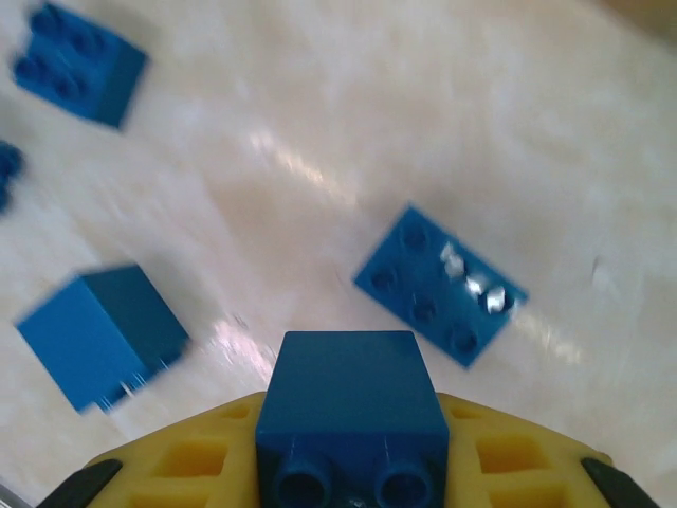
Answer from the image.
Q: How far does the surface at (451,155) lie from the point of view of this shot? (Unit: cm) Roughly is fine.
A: 15 cm
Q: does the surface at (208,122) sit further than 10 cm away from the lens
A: yes
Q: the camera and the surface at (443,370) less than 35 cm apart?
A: yes
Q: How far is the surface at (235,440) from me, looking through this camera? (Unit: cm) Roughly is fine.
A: 7 cm
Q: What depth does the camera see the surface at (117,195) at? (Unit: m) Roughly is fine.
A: 0.16 m
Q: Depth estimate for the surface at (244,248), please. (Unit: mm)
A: 159 mm
